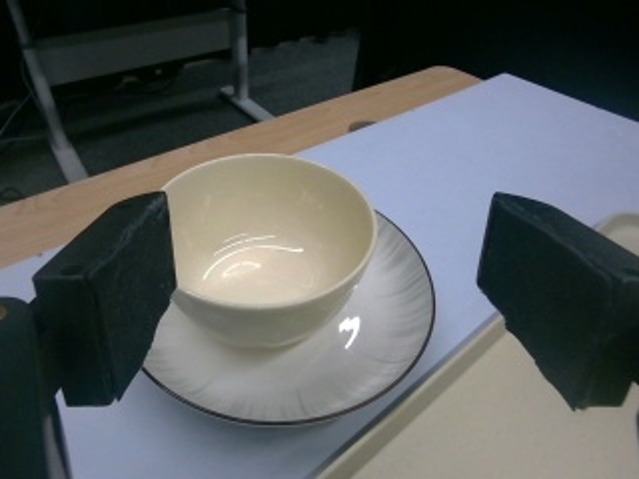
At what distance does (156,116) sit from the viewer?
1713 millimetres

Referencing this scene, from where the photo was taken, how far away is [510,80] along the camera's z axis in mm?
579

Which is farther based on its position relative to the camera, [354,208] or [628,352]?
[354,208]

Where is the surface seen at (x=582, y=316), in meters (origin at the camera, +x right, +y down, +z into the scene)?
(0.045, 0.013, 0.077)

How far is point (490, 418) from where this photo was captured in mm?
229

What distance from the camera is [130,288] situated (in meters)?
0.080

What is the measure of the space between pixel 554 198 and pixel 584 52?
65.2 centimetres

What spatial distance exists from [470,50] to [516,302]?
117.0cm

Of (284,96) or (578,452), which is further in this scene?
(284,96)

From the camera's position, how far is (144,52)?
1.546 metres

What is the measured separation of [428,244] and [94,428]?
0.244 metres

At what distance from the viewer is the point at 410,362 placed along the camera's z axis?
0.714ft

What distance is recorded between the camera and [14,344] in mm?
60

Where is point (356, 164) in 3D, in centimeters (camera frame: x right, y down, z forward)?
(3.4, -6.9, 40.3)

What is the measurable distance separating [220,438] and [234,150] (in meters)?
0.304

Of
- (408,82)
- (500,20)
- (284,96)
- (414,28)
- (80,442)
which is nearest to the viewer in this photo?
(80,442)

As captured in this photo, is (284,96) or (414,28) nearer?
(414,28)

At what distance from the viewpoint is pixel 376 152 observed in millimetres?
422

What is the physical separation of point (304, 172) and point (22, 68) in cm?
153.6

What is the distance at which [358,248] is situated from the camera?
236mm

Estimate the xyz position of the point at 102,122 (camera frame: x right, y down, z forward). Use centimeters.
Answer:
(-85.0, -45.8, 164.2)

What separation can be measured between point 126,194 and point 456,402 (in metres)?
0.307

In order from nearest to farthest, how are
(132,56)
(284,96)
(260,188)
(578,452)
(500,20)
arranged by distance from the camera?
(578,452), (260,188), (500,20), (132,56), (284,96)
